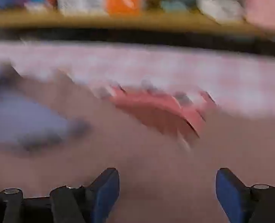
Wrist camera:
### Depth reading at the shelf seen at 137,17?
About 41.2 cm

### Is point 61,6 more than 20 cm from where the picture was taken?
Yes

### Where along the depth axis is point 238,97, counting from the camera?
About 27.2 cm

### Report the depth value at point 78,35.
About 48.9 cm

